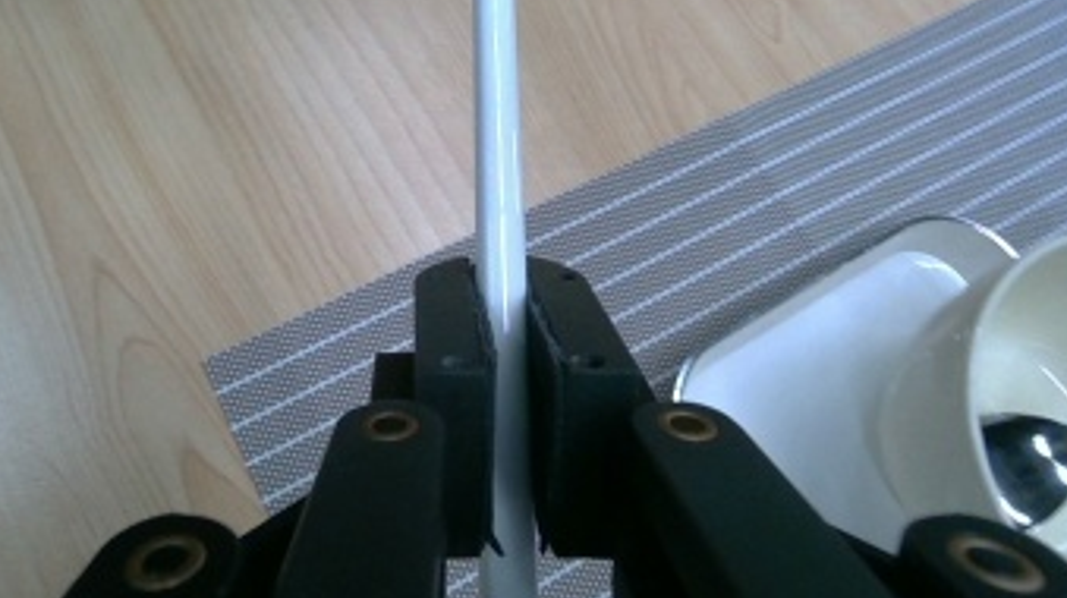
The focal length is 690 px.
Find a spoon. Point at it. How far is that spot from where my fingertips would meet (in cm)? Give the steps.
Where the fingertips would meet: at (486, 315), depth ~ 11.2 cm
Spoon: at (1033, 445), depth ~ 21.1 cm
Forward = object depth - fingertip depth = 21.1 - 11.2 = 9.9 cm
Right of the fingertips ~ 17.8 cm
Down from the fingertips ~ 4.6 cm
Total distance = sqrt(forward**2 + right**2 + down**2) = sqrt(9.9**2 + 17.8**2 + 4.6**2) = 20.9 cm
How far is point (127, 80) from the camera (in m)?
0.259
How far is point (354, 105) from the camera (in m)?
0.263
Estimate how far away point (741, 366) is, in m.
0.242
